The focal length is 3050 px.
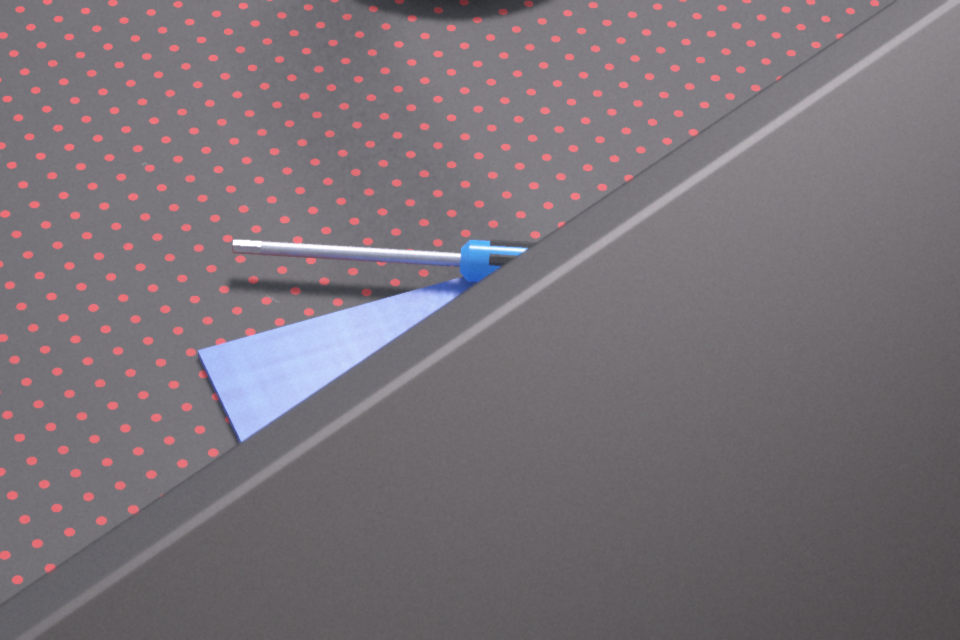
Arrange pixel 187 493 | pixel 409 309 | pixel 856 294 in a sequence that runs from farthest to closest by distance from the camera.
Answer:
pixel 409 309
pixel 856 294
pixel 187 493

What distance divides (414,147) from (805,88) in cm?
60.5

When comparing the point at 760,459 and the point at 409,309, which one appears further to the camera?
the point at 409,309

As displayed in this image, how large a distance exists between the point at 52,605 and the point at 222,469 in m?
0.035

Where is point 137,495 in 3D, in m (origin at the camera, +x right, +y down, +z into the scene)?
(-0.112, 0.058, 1.002)

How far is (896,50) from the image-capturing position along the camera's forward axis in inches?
20.86

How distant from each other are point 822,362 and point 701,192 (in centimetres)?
8.7

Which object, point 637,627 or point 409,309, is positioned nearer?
point 637,627

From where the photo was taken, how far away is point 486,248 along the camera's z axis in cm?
106.0

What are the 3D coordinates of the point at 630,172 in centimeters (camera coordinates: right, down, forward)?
(5.5, -5.4, 111.4)

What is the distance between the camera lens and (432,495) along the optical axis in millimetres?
499

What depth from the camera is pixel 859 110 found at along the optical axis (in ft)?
1.748

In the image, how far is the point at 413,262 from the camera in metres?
1.064

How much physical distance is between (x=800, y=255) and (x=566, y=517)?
64 mm

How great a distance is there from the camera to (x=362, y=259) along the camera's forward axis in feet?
3.492

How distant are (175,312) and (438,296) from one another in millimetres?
91

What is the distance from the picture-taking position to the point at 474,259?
3.472ft

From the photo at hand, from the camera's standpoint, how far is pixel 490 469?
1.670 ft

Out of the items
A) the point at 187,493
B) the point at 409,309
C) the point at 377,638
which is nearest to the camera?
the point at 187,493

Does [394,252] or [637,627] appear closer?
[637,627]

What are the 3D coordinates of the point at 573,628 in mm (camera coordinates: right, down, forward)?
(17, 58, 570)

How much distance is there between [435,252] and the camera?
3.492ft
